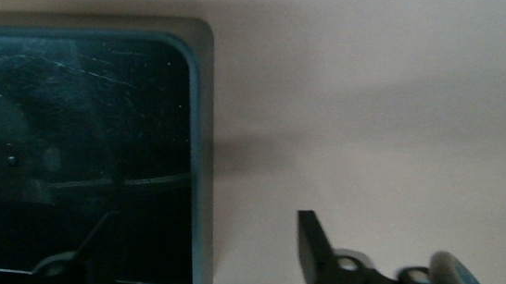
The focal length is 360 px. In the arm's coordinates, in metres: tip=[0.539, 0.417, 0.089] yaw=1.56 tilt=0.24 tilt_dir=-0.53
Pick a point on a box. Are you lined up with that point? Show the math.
Box: pixel (199, 174)
Where the gripper would land: (233, 138)
Offset right in the image ≈ -0.006 m
Offset up in the image ≈ 0.020 m (as if seen from straight overhead; perspective puts the point's pixel below the landing spot)
Image right, in the arm's axes = (cos(yaw), sin(yaw)) = (cos(1.56), sin(1.56)) = (0.011, 1.000)
Image up, in the arm's axes = (-sin(yaw), cos(yaw)) = (-1.000, 0.011)
Move = offset right × image right + offset up × image up = -0.006 × (0.011, 1.000) + 0.020 × (-1.000, 0.011) = (-0.020, -0.006) m
Target = tip + move = (0.539, 0.417) + (-0.020, -0.006) = (0.519, 0.411) m
Length of the move = √((-0.020)² + (-0.006)²) = 0.021 m
Lined up (within 0.02 m)? 0.021 ≥ 0.02, so no
